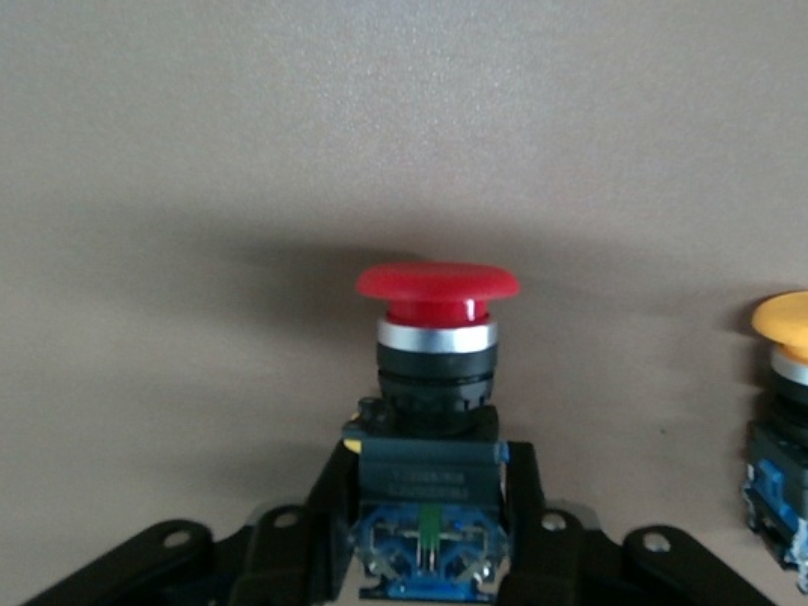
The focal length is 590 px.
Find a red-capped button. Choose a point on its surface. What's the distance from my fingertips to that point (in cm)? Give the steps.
Where the fingertips would meet: pixel (438, 477), depth ≈ 16.4 cm
Red-capped button: pixel (428, 293), depth ≈ 13.9 cm
Ahead = object depth - fingertip depth = 13.9 - 16.4 = -2.5 cm
Right of the fingertips ≈ -0.1 cm
Down from the fingertips ≈ -5.3 cm
Total distance = sqrt(ahead^2 + right^2 + down^2) = sqrt((-2.5)^2 + (-0.1)^2 + (-5.3)^2) = 5.9 cm
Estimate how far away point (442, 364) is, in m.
0.139
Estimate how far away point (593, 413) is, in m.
0.177
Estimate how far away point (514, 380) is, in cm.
17.4
